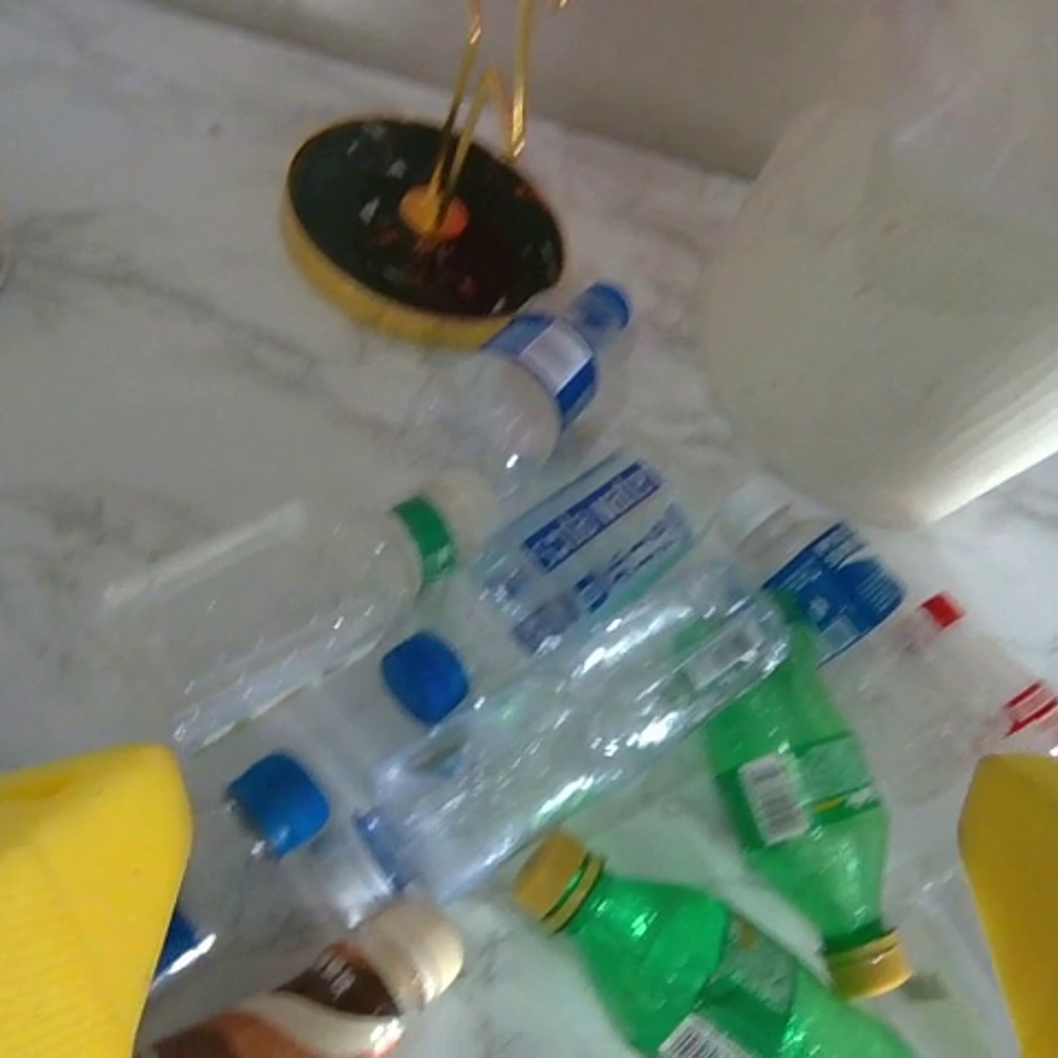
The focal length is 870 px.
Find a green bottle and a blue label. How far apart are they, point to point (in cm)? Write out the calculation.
Green bottle: at (805, 810), depth: about 32.7 cm
Blue label: at (836, 583), depth: about 38.4 cm
Gap across the image: about 8.8 cm
Depth gap = 38.4 - 32.7 = 5.7 cm
Total distance = sqrt(gap across the image^2 + depth gap^2) = sqrt(8.8^2 + 5.7^2) = 10.5 cm
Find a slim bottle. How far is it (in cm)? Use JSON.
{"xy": [344, 1008], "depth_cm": 25.5}
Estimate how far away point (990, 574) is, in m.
0.52
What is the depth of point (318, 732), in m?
0.32
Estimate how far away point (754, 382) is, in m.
0.47
